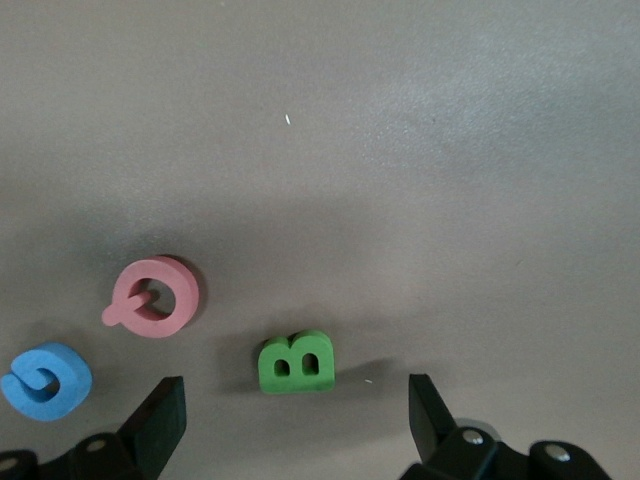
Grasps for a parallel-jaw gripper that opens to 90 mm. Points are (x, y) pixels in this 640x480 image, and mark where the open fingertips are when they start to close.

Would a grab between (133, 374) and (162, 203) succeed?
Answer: Yes

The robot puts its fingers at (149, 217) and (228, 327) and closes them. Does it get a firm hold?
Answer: No

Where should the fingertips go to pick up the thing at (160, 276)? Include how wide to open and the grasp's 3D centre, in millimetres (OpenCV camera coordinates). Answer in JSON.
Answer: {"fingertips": [[116, 240], [197, 347]], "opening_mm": 55, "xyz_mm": [-68, 22, 158]}

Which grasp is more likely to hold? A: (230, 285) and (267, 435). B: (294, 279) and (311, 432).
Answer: B

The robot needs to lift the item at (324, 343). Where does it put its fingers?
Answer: [[294, 305], [301, 408]]

